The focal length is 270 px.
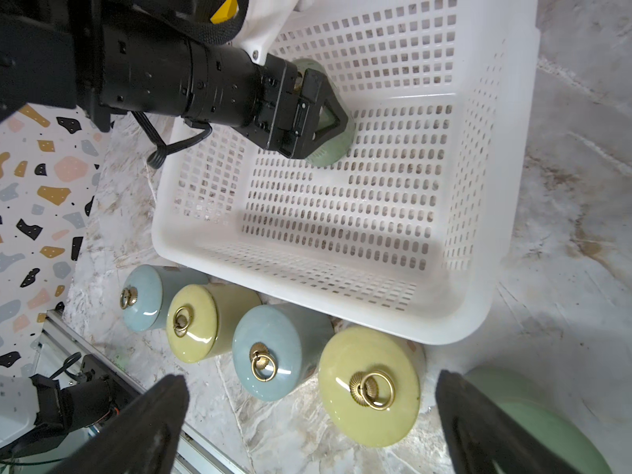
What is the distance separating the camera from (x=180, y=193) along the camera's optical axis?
335 mm

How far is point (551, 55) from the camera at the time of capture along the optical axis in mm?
256

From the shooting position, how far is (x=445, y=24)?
22.8cm

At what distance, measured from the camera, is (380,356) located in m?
0.199

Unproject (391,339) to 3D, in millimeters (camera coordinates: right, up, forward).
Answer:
(57, -72, 202)

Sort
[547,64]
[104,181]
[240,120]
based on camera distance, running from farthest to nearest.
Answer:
[104,181] > [547,64] > [240,120]

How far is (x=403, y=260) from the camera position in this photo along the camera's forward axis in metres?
0.287

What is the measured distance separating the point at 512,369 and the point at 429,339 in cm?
12.4

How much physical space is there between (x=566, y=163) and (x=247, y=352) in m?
0.331

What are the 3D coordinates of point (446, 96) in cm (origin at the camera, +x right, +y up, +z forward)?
(14.2, 14.3, 29.0)

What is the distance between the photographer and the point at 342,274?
27.5 cm

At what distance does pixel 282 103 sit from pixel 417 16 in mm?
139

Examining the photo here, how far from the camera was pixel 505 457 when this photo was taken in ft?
0.216

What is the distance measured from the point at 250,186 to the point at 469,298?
1.031 feet

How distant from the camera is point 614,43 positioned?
23.7cm

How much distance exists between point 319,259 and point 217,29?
0.226 meters

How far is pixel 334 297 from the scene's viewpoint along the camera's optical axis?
21.1 cm

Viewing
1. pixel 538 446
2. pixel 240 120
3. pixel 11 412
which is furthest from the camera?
pixel 11 412

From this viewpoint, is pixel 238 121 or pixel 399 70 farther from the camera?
pixel 399 70

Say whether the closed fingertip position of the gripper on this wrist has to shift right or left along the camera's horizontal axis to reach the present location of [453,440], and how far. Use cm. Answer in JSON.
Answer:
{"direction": "right", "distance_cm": 4.6}

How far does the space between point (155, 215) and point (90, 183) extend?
49.4 cm

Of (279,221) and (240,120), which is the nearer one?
(240,120)

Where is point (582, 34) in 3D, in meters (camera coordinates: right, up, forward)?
(0.247, 0.175, 0.248)

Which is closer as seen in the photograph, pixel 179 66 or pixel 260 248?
pixel 179 66

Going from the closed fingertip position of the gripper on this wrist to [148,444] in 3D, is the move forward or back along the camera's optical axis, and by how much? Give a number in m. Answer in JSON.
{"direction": "back", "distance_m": 0.019}

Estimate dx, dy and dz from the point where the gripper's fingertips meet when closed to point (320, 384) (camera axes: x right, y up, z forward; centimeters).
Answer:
(0.4, -6.3, 12.4)

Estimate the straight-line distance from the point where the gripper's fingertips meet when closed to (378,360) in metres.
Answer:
0.118
